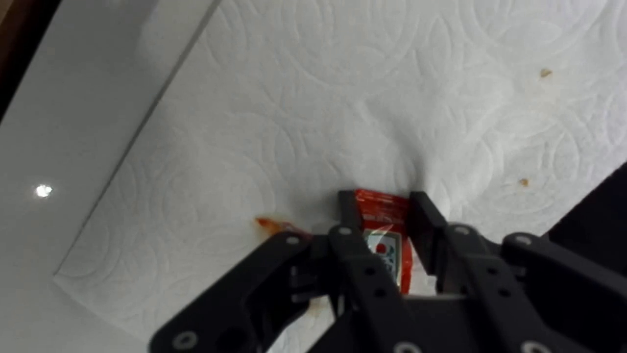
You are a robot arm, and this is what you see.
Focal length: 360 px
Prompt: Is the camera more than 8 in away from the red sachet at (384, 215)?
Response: No.

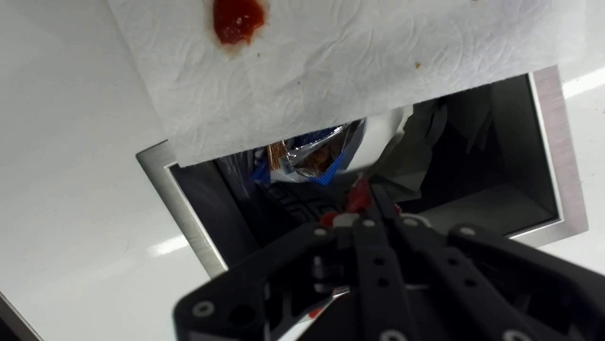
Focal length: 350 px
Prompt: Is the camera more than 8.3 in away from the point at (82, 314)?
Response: Yes.

